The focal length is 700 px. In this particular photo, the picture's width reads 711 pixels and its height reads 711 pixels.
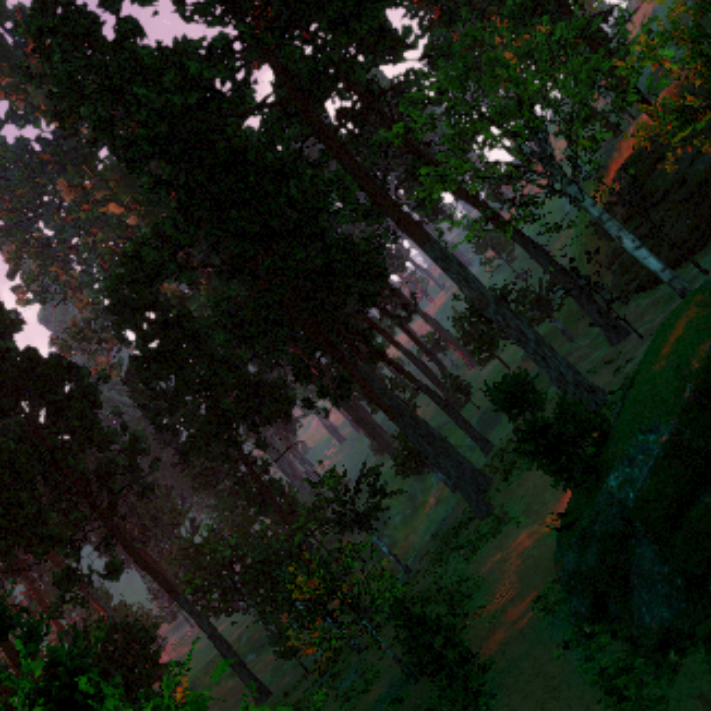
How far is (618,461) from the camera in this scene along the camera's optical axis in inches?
666

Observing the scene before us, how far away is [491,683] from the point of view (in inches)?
830

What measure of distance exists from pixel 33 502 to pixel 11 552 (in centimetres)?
373

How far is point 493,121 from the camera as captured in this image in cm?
3274

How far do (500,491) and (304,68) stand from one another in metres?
24.7

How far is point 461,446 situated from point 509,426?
826cm

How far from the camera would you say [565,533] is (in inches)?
794

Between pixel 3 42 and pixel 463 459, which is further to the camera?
pixel 3 42

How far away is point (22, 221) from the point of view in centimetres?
7400

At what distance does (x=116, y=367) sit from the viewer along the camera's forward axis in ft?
245

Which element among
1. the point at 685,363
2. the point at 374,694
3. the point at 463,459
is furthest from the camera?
the point at 463,459

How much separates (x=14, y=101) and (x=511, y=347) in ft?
181

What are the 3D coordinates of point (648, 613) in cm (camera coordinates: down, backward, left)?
(614, -1728, -684)

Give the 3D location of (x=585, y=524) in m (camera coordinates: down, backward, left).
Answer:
(4.17, -17.78, -5.55)

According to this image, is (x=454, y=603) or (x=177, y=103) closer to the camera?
(x=454, y=603)

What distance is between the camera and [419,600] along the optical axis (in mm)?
30855

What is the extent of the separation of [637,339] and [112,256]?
53.7 metres

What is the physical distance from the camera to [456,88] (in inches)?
1229

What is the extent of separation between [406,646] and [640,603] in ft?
21.6

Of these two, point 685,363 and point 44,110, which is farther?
point 44,110

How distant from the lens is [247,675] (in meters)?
38.2

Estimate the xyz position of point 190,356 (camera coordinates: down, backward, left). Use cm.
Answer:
(9, -4415, 1078)

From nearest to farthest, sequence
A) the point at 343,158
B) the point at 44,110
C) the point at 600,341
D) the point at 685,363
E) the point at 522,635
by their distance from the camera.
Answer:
1. the point at 685,363
2. the point at 522,635
3. the point at 343,158
4. the point at 600,341
5. the point at 44,110
